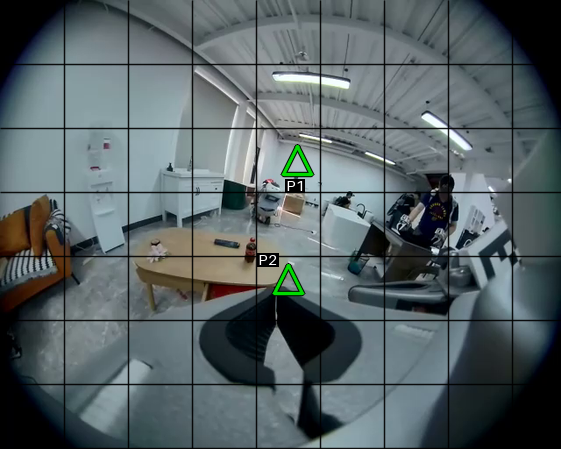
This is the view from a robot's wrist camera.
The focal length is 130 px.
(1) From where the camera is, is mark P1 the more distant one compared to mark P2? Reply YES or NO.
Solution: YES
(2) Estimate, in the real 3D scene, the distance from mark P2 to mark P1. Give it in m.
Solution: 5.26
